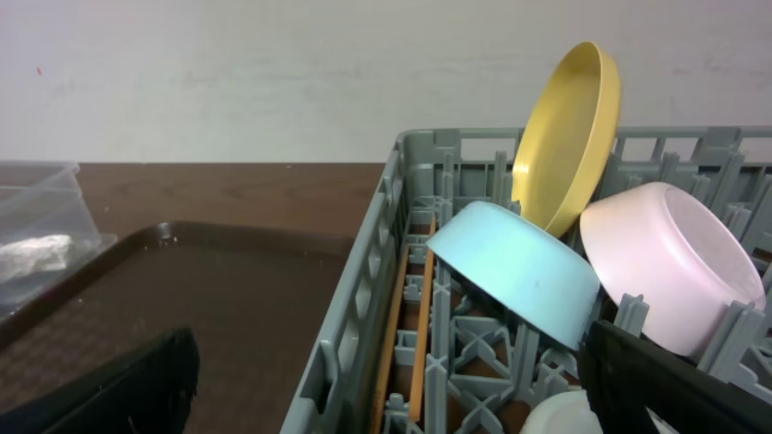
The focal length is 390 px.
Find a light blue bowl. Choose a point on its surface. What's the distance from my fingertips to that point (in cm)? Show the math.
Where the fingertips would meet: pixel (381, 358), depth ≈ 9.5 cm
Light blue bowl: pixel (524, 267), depth ≈ 22.0 cm
Ahead = object depth - fingertip depth = 22.0 - 9.5 = 12.5 cm
Right of the fingertips ≈ 8.0 cm
Down from the fingertips ≈ -0.6 cm
Straight-line distance = √(ahead² + right² + down²) = √(12.5² + 8.0² + (-0.6)²) = 14.9 cm
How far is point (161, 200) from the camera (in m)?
0.559
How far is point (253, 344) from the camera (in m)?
0.314
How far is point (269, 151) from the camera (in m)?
0.641
